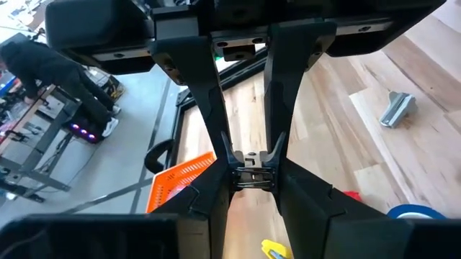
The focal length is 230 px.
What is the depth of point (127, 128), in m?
3.058
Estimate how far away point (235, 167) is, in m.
0.097
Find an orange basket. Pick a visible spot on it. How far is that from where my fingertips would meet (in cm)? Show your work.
Where the fingertips would meet: at (253, 172), depth ~ 11.0 cm
Orange basket: at (170, 180), depth ~ 50.1 cm
Ahead = object depth - fingertip depth = 50.1 - 11.0 = 39.1 cm
Right of the fingertips ~ -14.3 cm
Down from the fingertips ~ 8.7 cm
Straight-line distance = sqrt(ahead**2 + right**2 + down**2) = sqrt(39.1**2 + (-14.3)**2 + 8.7**2) = 42.5 cm
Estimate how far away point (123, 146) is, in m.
2.821
